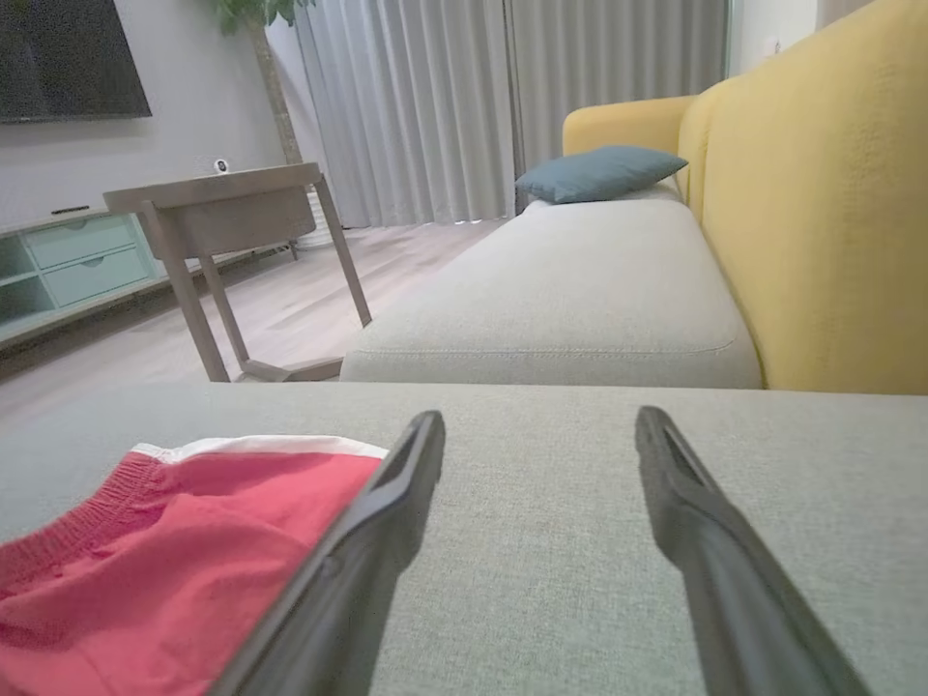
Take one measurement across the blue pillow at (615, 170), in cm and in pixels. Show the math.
Physical size: about 51.5 cm
Edges: (527, 192), (675, 156)
Size in pixels = sqrt((675 - 527)^2 + (192 - 156)^2) = 152 px
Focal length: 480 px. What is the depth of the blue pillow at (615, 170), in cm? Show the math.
Distance = focal length * physical size / size in pixels = 480 * 51.5 / 152 = 162.6 cm
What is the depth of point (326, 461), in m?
0.269
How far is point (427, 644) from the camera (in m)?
0.196
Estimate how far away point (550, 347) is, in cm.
58.0
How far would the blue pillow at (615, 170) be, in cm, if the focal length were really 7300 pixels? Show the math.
Distance = focal length * physical size / size in pixels = 7300 * 51.5 / 152 = 2473.4 cm
